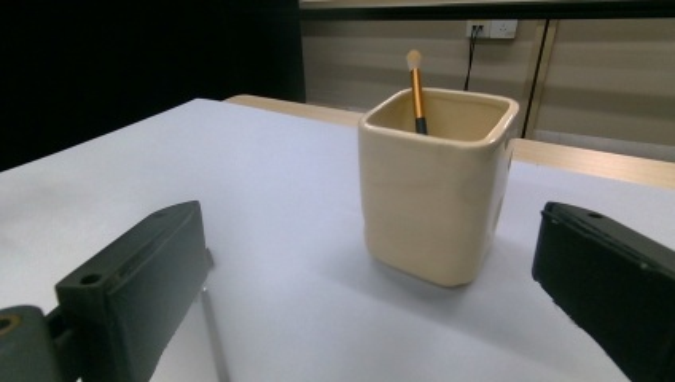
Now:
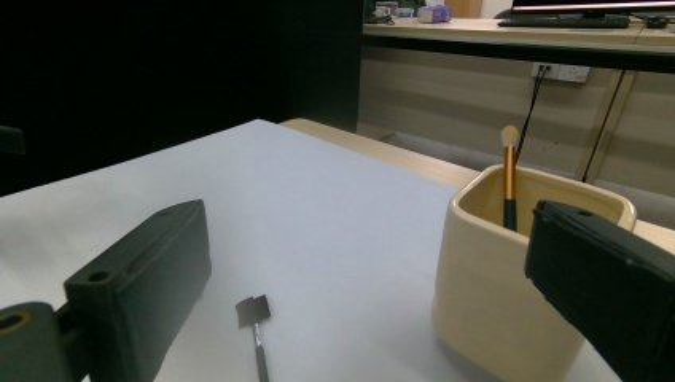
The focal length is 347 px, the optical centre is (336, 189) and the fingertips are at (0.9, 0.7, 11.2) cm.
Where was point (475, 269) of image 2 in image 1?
[388, 179]
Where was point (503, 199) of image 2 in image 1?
[415, 119]
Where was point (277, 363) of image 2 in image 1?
[222, 302]
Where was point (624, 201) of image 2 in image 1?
[512, 102]
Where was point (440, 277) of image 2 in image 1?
[363, 197]
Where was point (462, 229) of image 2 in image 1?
[374, 143]
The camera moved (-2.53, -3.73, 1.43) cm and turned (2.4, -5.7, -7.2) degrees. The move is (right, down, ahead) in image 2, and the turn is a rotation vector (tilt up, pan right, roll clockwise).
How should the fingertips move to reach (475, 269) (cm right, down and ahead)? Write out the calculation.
Same point in image 1: (388, 179)
Lens distortion: small
With the camera's turn undone = (388, 179) rotated by (-2.4, 5.7, 7.2) degrees = (424, 202)
Disparity in y = 202 - 269 = -67 px
Pixels from centre = 202 - 189 = 13 px
Depth = (focal length · move down - pixels from centre · move ahead) / disparity = (347 · (-3.73) - 13 · 1.43) / (-67) = (-1294.31 - 18.59) / (-67) = -1312.9 / (-67) = 19.6 cm
Right of the camera = (x - centre x) · depth / focal length = (475 - 336) · 19.6 / 347 = 7.9 cm
Down from the camera = (y - centre y) · depth / focal length = (269 - 189) · 19.6 / 347 = 4.5 cm
From the fingertips = (right, down, depth) - fingertips = (7.9, 4.5, 19.6) - (0.9, 0.7, 11.2) = (7.0, 3.8, 8.4) cm
Would the fingertips close on that exact spot? no
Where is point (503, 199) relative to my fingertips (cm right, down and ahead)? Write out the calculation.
Same point in image 1: (415, 119)
Lens distortion: small
With the camera's turn undone = (415, 119) rotated by (-2.4, 5.7, 7.2) degrees = (459, 145)
Disparity in y = 145 - 199 = -54 px
Pixels from centre = 145 - 189 = -44 px
Depth = (focal length · move down - pixels from centre · move ahead) / disparity = (347 · (-3.73) - (-44) · 1.43) / (-54) = (-1294.31 - (-62.92)) / (-54) = -1231.39 / (-54) = 22.8 cm
Right of the camera = (x - centre x) · depth / focal length = (503 - 336) · 22.8 / 347 = 11.0 cm
Down from the camera = (y - centre y) · depth / focal length = (199 - 189) · 22.8 / 347 = 0.7 cm
From the fingertips = (right, down, depth) - fingertips = (11.0, 0.7, 22.8) - (0.9, 0.7, 11.2) = (10.1, 0.0, 11.6) cm
Would the fingertips close on that exact spot? no
